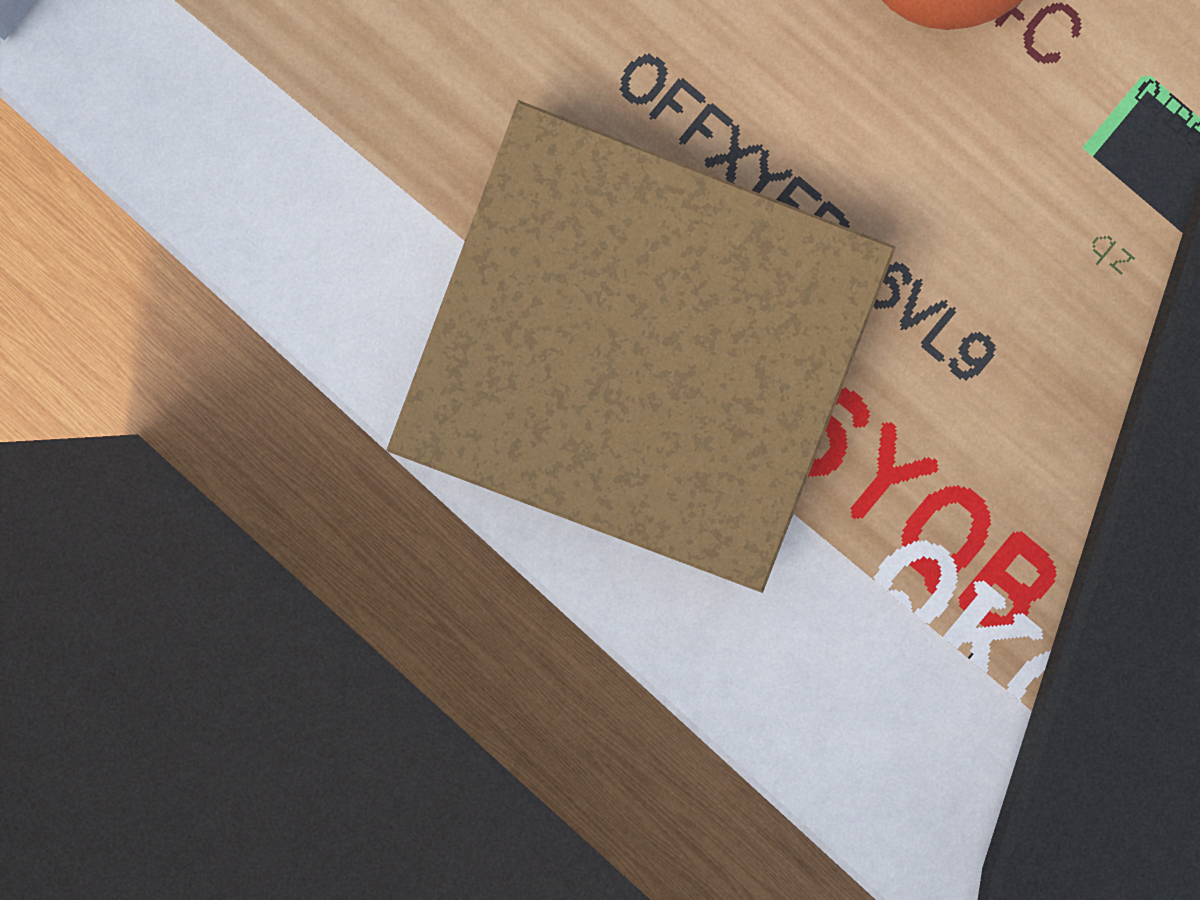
Need depth of the box seen at (x=640, y=347) from the camera. Measure in meters. Approximately 0.258 meters
How far is the box seen at (x=640, y=347) from the spot at pixel (x=536, y=283)? Measure in meters. Approximately 0.026 meters
closer to camera: the spot at pixel (x=623, y=846) or the spot at pixel (x=567, y=411)? The spot at pixel (x=567, y=411)
What's the camera depth reading for the spot at pixel (x=615, y=446)? Measure in meters. Approximately 0.259 meters
